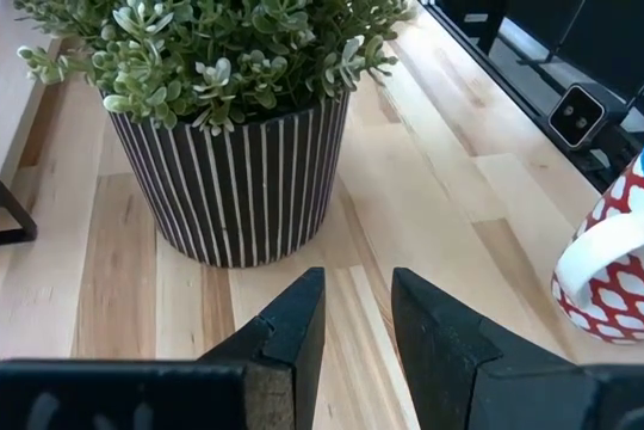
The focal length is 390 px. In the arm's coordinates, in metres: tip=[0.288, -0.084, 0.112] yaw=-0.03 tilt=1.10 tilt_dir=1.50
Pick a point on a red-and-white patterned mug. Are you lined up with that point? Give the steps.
Red-and-white patterned mug: at (629, 275)
Spot straight below the gripper: (331, 417)
Gap right in the image ≈ 0.148 m
Gap up in the image ≈ 0.051 m
Image right, in the arm's axes = (cos(yaw), sin(yaw)) = (cos(-0.03), sin(-0.03)) = (1.000, -0.030)
Image up, in the arm's axes = (-sin(yaw), cos(yaw)) = (0.030, 1.000)
Move = gap right × image right + gap up × image up = 0.148 × (1.000, -0.030) + 0.051 × (0.030, 1.000) = (0.150, 0.047) m
New position = tip + move = (0.288, -0.084) + (0.150, 0.047) = (0.438, -0.037) m
Length of the move = √(0.150² + 0.047²) = 0.157 m
Lined up (within 0.02 m)? 0.157 ≥ 0.02, so no
